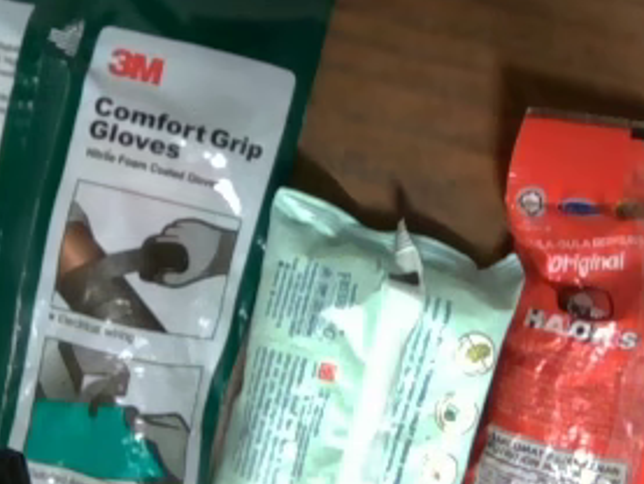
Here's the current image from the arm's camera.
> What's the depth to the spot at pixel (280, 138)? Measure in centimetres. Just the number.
23.4
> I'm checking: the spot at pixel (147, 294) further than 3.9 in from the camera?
Yes
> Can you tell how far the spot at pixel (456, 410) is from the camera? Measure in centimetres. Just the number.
22.7
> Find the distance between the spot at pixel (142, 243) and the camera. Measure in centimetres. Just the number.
22.6
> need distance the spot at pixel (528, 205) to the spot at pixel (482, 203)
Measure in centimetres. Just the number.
2.3
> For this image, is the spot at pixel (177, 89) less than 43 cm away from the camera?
Yes
